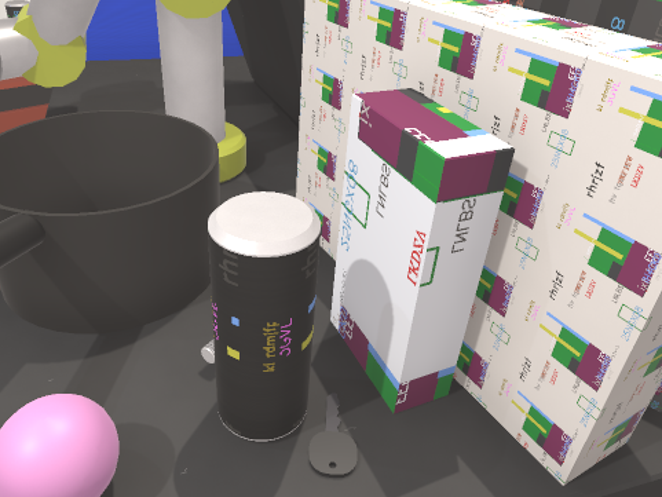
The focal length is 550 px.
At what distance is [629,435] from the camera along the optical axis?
1.070 ft

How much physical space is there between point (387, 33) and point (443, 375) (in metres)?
0.21

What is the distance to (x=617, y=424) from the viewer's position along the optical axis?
0.981 feet

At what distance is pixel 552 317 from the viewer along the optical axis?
279 mm

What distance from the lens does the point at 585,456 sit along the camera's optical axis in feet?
0.98

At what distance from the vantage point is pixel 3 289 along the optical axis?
14.65 inches

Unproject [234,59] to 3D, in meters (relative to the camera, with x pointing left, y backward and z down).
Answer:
(0.163, -0.908, -0.319)

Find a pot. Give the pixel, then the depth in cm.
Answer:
[75,251], 32.6 cm

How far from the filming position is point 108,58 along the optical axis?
86.1cm

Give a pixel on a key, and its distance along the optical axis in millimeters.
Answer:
[332, 446], 309 millimeters

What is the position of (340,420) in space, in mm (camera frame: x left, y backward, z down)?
(-5, -324, 100)

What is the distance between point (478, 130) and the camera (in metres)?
0.27

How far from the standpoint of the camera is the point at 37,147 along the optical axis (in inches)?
16.73

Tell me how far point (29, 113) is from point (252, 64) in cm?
56.7

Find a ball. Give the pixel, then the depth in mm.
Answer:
(52,459), 237 mm

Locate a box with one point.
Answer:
(577, 197)

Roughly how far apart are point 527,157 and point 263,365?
163 millimetres
